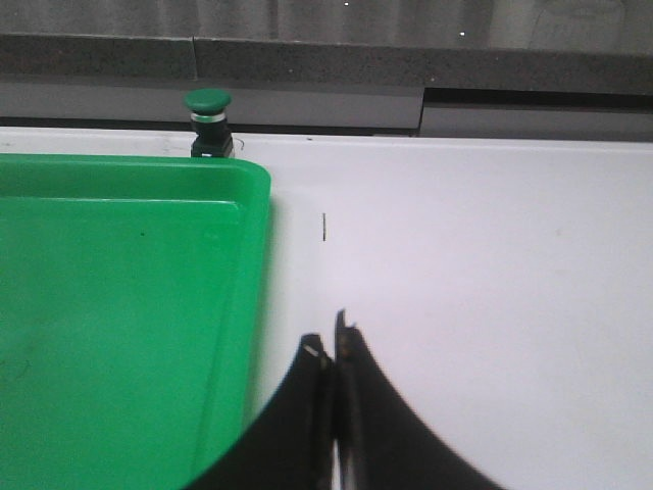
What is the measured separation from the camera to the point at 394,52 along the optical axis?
1.537 ft

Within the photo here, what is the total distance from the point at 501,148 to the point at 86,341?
0.41m

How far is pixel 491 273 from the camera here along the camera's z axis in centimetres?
35.6

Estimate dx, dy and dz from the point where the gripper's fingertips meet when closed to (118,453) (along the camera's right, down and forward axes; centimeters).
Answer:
(-9.9, 7.1, 12.1)

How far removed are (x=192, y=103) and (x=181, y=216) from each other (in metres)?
0.09

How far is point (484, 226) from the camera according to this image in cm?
40.4

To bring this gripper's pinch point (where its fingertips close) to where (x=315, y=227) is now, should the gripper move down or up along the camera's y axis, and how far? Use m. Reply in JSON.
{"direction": "up", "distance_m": 0.037}

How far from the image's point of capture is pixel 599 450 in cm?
25.0

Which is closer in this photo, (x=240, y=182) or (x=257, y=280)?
(x=257, y=280)

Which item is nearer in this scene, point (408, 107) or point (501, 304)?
point (501, 304)

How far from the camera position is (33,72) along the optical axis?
48.0 cm

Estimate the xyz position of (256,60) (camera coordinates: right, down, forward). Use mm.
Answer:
(-63, -162, 474)

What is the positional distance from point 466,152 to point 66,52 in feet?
1.28

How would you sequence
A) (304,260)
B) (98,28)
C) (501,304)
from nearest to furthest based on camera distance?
(501,304) → (304,260) → (98,28)

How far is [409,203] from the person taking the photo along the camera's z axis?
0.43 m

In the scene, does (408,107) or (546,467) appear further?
(408,107)

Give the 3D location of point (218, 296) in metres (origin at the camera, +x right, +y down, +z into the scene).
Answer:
(-0.068, 0.041, 0.326)

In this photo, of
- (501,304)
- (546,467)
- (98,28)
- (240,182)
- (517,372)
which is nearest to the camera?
(546,467)

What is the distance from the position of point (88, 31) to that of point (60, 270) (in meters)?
0.25

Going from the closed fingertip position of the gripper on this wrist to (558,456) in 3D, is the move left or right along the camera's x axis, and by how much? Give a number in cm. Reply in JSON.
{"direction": "right", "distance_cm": 11.2}

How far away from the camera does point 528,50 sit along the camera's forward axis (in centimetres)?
47.0

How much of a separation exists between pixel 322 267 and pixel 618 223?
24.9 centimetres

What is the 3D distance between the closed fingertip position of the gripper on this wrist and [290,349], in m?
0.18

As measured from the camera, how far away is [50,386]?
0.871 ft

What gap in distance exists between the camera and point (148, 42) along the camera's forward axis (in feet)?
1.51

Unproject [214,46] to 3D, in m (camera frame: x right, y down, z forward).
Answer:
(-0.100, -0.172, 0.466)

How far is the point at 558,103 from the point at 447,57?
0.462ft
